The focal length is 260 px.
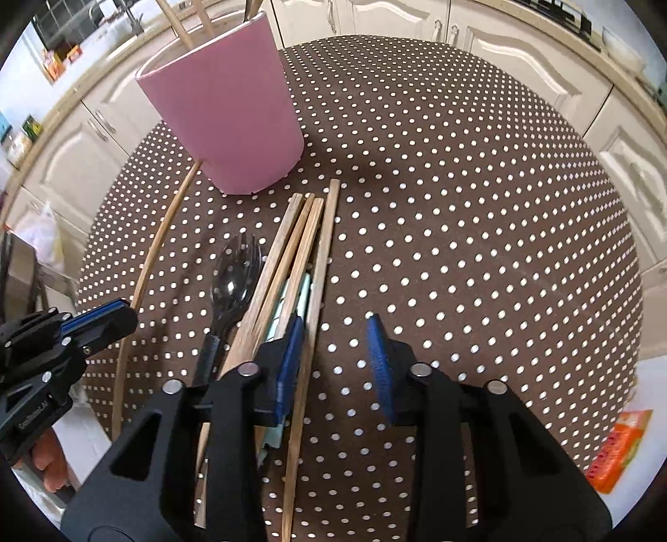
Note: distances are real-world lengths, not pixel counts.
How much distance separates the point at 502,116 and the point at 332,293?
23.0 cm

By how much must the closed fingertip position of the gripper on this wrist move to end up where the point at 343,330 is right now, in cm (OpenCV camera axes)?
(0.4, 0.2, 0.4)

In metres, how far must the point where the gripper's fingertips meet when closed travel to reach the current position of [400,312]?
0.04

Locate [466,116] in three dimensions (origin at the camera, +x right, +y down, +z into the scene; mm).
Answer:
(119, -127, 183)

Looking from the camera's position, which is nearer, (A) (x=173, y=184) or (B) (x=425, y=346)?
(B) (x=425, y=346)

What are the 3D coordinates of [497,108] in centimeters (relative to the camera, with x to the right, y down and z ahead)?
(16.3, -15.0, 18.6)

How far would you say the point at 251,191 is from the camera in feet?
0.57

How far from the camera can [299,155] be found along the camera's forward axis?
17.8 centimetres

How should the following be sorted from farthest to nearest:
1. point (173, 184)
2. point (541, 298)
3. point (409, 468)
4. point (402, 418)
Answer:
point (173, 184) → point (541, 298) → point (409, 468) → point (402, 418)

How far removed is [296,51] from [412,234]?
0.30 metres

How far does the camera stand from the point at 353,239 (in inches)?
5.95

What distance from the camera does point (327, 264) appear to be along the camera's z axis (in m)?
0.15

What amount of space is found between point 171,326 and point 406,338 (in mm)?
149

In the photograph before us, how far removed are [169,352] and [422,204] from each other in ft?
0.64

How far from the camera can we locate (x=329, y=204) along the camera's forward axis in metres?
0.16

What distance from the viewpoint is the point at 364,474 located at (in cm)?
10.2

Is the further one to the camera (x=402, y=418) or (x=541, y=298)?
(x=541, y=298)

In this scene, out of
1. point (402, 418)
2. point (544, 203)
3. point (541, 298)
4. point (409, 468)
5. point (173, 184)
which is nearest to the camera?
point (402, 418)

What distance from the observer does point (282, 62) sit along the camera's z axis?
0.827 ft

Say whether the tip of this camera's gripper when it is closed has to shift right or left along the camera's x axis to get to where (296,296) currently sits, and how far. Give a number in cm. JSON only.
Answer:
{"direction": "left", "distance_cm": 2.1}

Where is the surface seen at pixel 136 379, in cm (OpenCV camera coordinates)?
(-14.7, 9.1, 13.2)

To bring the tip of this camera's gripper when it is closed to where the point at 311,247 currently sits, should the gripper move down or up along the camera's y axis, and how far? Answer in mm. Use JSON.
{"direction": "up", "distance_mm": 42}

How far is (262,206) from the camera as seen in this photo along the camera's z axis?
16.8cm

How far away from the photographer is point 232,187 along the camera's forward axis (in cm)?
16.6

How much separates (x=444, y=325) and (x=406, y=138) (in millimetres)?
139

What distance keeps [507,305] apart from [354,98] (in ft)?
0.68
